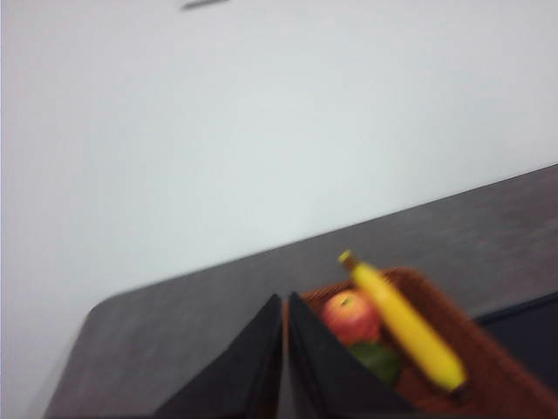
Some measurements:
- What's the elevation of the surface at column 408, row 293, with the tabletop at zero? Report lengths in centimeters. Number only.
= 4.1
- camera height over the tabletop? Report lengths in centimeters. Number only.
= 37.0
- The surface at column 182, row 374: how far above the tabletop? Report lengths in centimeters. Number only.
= 0.0
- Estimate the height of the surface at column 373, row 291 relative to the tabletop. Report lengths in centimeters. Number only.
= 7.6
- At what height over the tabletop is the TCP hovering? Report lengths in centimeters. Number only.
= 29.7
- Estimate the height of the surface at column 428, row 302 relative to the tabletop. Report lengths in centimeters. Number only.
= 5.1
